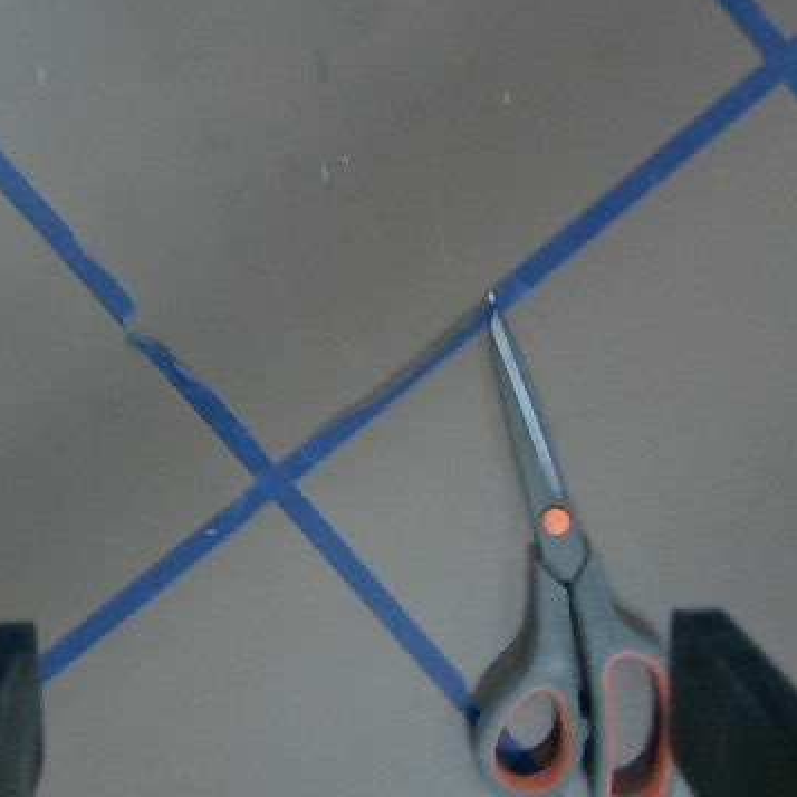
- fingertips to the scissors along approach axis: 8.6 in
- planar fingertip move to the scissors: right by 4.1 in, down by 4.6 in
